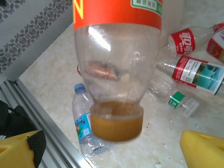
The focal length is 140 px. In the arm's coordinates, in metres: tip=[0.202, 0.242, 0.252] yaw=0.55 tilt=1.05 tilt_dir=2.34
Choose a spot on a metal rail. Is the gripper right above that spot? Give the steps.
Metal rail: at (42, 115)
Spot straight below the gripper: (113, 137)
Error right in the image: about -0.342 m
Error up in the image: about 0.139 m
Image right, in the arm's axes = (cos(yaw), sin(yaw)) = (cos(0.55), sin(0.55)) = (0.853, 0.523)
Image up, in the arm's axes = (-sin(yaw), cos(yaw)) = (-0.523, 0.853)
Move = error right * image right + error up * image up = -0.342 * (0.853, 0.523) + 0.139 * (-0.523, 0.853) = (-0.364, -0.060) m
Goal = tip + move = (0.202, 0.242) + (-0.364, -0.060) = (-0.162, 0.182) m
Length of the move = sqrt((-0.364)^2 + (-0.060)^2) = 0.369 m
Lined up (within 0.02 m)? 0.369 >= 0.02, so no
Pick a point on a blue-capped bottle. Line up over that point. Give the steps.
Blue-capped bottle: at (82, 130)
Spot straight below the gripper: (113, 137)
Error right in the image: about -0.135 m
Error up in the image: about 0.058 m
Image right, in the arm's axes = (cos(yaw), sin(yaw)) = (cos(0.55), sin(0.55)) = (0.853, 0.523)
Image up, in the arm's axes = (-sin(yaw), cos(yaw)) = (-0.523, 0.853)
Move = error right * image right + error up * image up = -0.135 * (0.853, 0.523) + 0.058 * (-0.523, 0.853) = (-0.145, -0.021) m
Goal = tip + move = (0.202, 0.242) + (-0.145, -0.021) = (0.057, 0.221) m
Length of the move = sqrt((-0.145)^2 + (-0.021)^2) = 0.147 m
Lined up already (within 0.02 m)? 0.147 >= 0.02, so no
